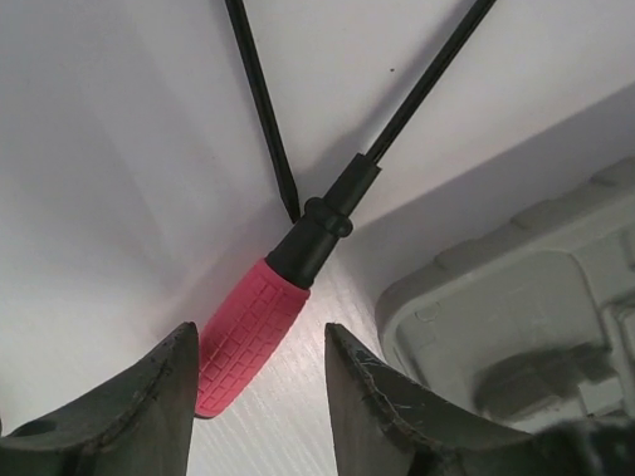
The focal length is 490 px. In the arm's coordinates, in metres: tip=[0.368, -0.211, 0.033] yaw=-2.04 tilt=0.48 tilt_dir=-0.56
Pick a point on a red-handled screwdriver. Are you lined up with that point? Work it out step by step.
Red-handled screwdriver: at (248, 325)
Going straight down, the gripper lands at: (260, 336)
Gap right in the picture: about -0.003 m
Gap up in the picture: about 0.004 m
Picture right, in the arm's axes = (cos(yaw), sin(yaw)) = (cos(-2.04), sin(-2.04)) = (-0.452, -0.892)
Picture up, in the arm's axes = (-sin(yaw), cos(yaw)) = (0.892, -0.452)
Move = gap right * picture right + gap up * picture up = -0.003 * (-0.452, -0.892) + 0.004 * (0.892, -0.452) = (0.005, 0.001) m
Goal = tip + move = (0.368, -0.211) + (0.005, 0.001) = (0.373, -0.210) m
Distance to move = sqrt(0.005^2 + 0.001^2) = 0.005 m
Lined up (within 0.02 m)? 0.005 < 0.02, so yes
